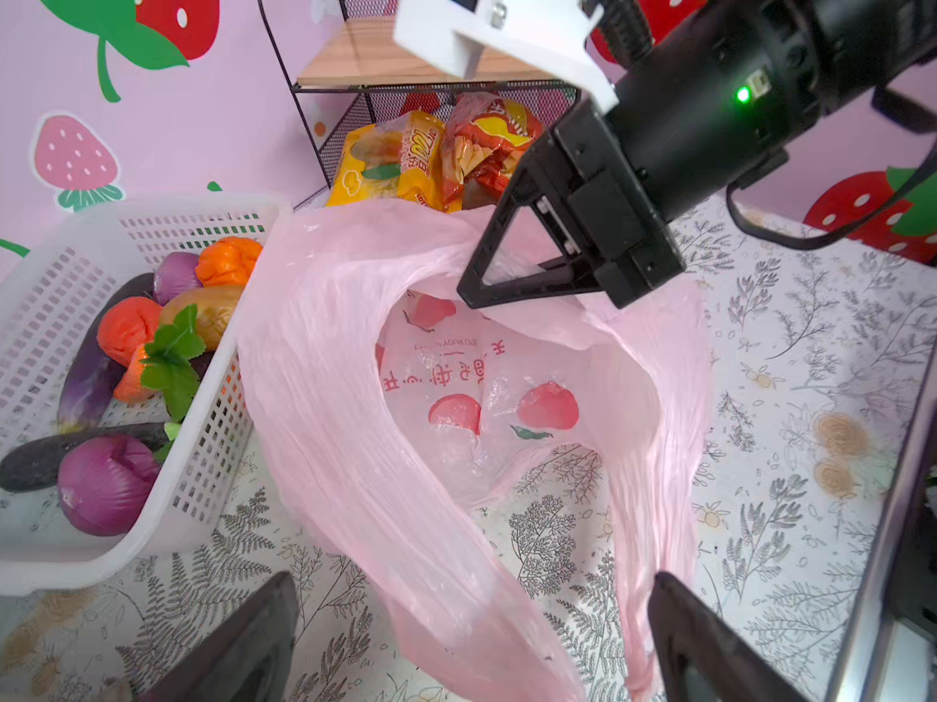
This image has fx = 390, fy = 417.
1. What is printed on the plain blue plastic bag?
The bag is pink, with red fruit and writing
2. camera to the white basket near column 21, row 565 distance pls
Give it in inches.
9.1
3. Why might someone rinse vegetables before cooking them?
Rinsing helps wash away dirt and residue from the surface.
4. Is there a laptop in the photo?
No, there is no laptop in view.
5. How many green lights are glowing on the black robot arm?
One green light
